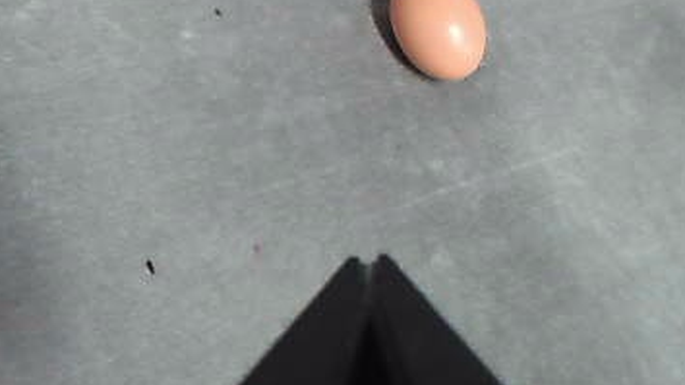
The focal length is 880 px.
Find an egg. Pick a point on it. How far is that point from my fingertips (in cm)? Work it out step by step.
Where the fingertips would meet: at (377, 280), depth ≈ 12.3 cm
Egg: at (436, 10), depth ≈ 42.3 cm
Ahead = object depth − fingertip depth = 42.3 − 12.3 = 30.0 cm
Right of the fingertips ≈ 3.1 cm
Down from the fingertips ≈ -5.8 cm
Straight-line distance = √(ahead² + right² + down²) = √(30.0² + 3.1² + (-5.8)²) = 30.7 cm
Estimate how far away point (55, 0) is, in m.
0.356
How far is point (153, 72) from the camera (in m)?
0.362
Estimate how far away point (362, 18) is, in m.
0.436
